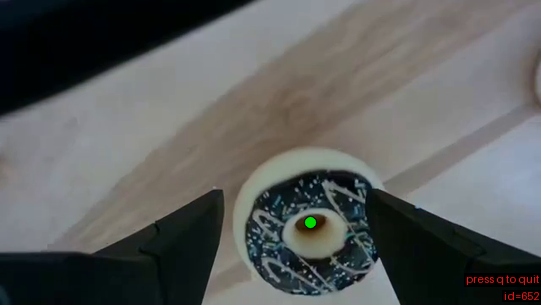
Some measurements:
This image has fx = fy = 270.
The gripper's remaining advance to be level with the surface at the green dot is 0.025 m.
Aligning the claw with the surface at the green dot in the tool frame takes 0.009 m right and 0.026 m down.
